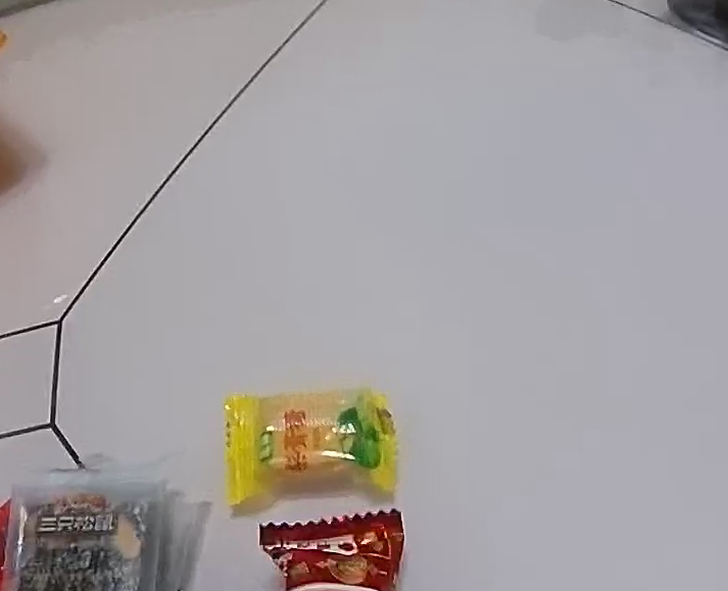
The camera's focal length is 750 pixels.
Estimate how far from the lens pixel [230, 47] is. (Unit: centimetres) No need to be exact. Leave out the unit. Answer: 38
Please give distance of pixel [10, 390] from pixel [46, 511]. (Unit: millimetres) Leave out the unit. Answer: 75
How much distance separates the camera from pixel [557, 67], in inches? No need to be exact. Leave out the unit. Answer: 14
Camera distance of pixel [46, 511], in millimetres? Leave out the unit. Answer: 168
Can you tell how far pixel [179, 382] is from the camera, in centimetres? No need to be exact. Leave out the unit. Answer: 22
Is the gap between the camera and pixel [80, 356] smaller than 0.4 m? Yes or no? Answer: yes
